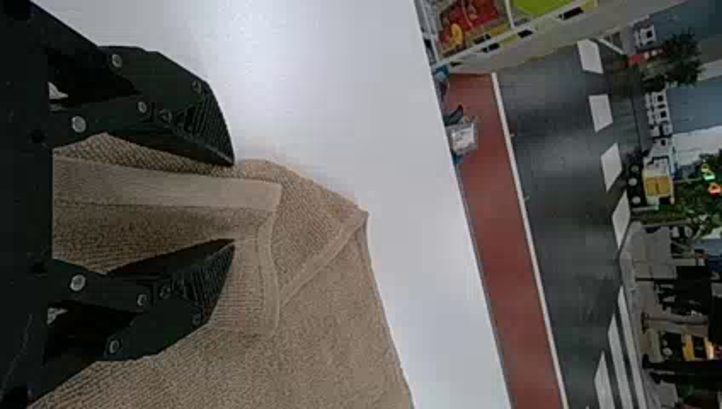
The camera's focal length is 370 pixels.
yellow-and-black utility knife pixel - yellow-and-black utility knife not found
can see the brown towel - YES
